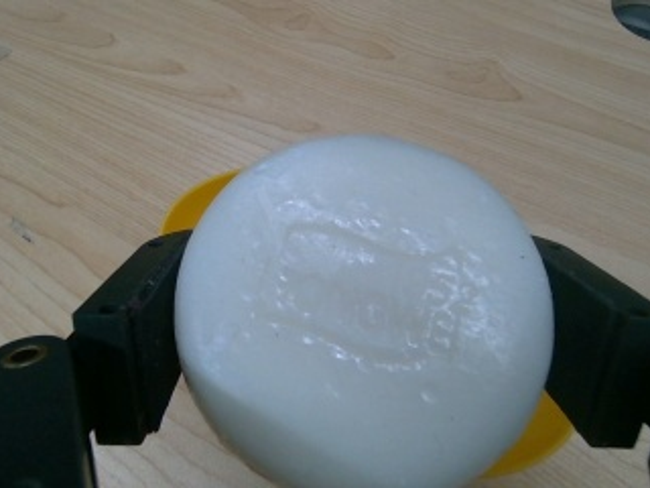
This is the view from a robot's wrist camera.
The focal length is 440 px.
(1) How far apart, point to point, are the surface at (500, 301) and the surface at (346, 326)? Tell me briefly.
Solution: Looks like 0.025 m.
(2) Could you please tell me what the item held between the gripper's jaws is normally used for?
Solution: Washing hands or body
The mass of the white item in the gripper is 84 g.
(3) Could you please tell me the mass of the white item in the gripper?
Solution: The white item has a mass of 84 g.
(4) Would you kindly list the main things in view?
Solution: Soap bar, yellow dish, gripper jaws, wooden surface
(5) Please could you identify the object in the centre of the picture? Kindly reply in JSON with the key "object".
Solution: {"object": "round white soap bar"}
